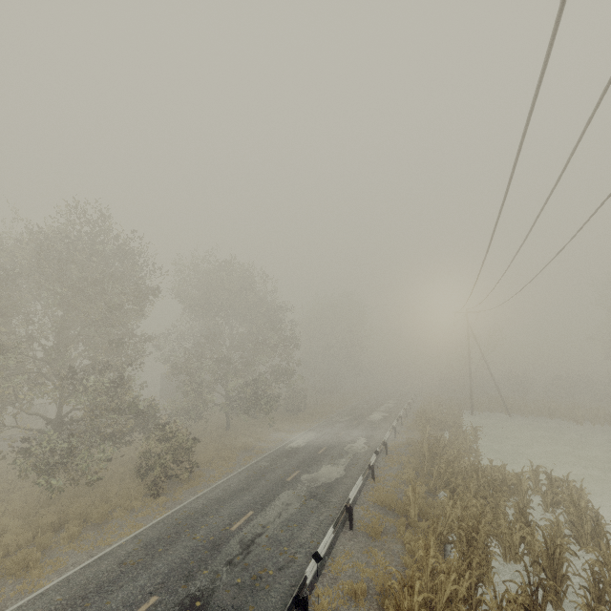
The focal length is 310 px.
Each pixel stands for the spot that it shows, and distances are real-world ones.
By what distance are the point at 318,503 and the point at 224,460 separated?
9432mm

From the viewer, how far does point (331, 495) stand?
47.8ft

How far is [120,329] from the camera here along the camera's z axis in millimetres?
20844

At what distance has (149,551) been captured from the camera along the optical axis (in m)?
10.6

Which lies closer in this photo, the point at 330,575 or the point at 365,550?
the point at 330,575

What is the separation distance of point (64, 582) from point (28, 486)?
10.9 metres

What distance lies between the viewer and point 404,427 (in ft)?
96.9

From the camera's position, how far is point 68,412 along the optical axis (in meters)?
17.1

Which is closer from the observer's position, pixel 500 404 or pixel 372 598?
pixel 372 598

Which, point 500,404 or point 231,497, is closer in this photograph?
point 231,497

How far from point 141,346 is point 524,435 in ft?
108

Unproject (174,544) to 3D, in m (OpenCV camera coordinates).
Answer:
(-4.68, 8.53, 10.89)

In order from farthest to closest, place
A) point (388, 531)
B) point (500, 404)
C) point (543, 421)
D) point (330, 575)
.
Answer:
1. point (500, 404)
2. point (543, 421)
3. point (388, 531)
4. point (330, 575)

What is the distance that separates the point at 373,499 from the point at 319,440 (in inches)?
428

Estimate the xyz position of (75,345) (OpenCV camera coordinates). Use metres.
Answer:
(-15.87, 2.74, 21.11)

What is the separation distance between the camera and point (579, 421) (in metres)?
29.2

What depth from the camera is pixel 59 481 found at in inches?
534

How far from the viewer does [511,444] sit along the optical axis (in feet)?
81.9

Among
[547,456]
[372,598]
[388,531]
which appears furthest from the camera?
[547,456]

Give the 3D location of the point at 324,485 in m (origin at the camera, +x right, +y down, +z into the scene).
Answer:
(0.96, 9.27, 15.74)
